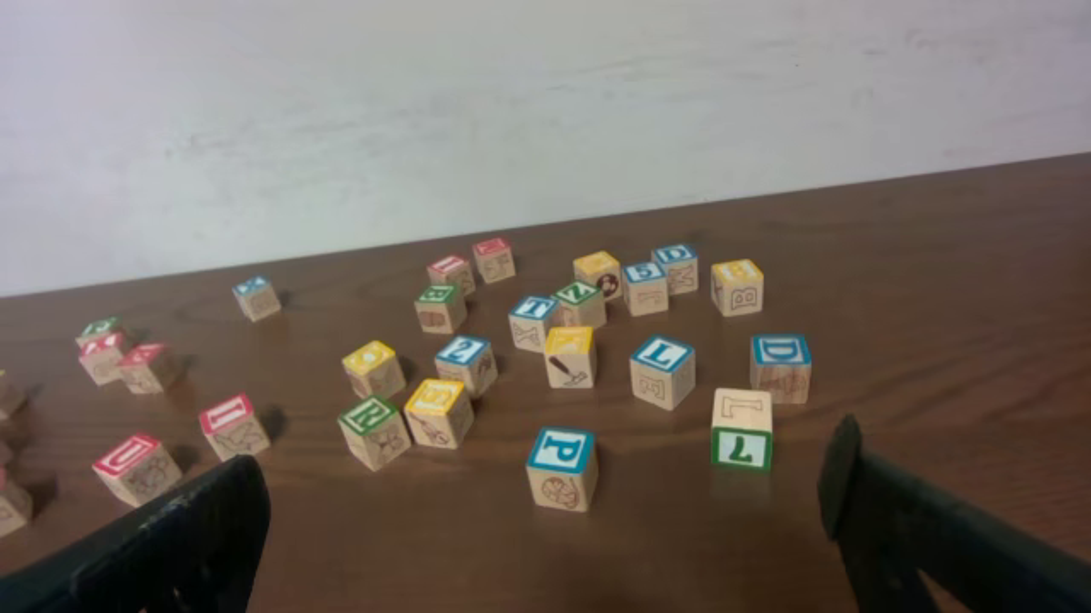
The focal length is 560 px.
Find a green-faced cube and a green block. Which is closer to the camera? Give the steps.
Green-faced cube: pixel (372, 426), depth ~ 32.9 cm
Green block: pixel (740, 445), depth ~ 29.0 cm
Comparison: 29.0 < 32.9
Closer: green block
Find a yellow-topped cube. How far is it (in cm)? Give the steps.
Pixel: (570, 343)
Endpoints: (570, 327), (570, 387)
Size in the image = 387 - 327 = 60 px
Physical size ~ 4.0 cm
Distance from the camera = focal length * physical size / size in the image = 560 * 4.0 / 60 = 37.3 cm
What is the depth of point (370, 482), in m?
0.33
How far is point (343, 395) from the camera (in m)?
0.41
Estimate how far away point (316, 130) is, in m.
0.58
